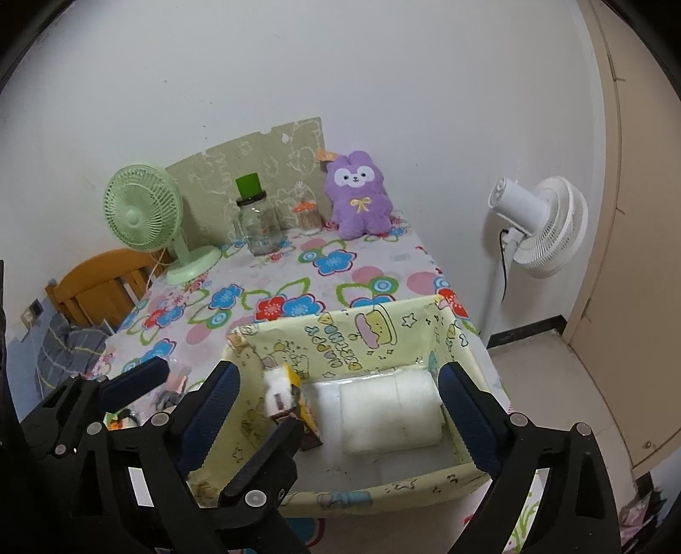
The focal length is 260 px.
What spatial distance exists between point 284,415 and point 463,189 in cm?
72.3

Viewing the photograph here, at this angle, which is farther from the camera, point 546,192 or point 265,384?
point 546,192

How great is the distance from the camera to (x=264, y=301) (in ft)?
1.425

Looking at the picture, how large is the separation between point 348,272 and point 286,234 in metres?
0.285

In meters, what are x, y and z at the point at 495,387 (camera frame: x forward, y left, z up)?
(0.222, -0.161, -0.097)

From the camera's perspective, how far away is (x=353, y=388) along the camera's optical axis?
0.770 feet

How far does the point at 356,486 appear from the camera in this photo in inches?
6.88

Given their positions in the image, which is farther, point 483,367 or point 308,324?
point 483,367

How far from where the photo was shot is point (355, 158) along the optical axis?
0.568 meters

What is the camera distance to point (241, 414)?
191mm

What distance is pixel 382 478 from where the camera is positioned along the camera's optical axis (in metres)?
0.176

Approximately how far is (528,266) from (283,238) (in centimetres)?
63.6

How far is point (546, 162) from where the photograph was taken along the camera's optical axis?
563 millimetres

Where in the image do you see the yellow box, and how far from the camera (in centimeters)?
(426, 318), 22.4 centimeters

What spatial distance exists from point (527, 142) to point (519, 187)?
24.0cm

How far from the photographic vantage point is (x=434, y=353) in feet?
0.738

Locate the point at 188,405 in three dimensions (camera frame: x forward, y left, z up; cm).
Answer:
(7.6, 5.3, -4.0)

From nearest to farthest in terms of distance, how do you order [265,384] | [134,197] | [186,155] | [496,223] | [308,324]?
[265,384]
[308,324]
[134,197]
[186,155]
[496,223]
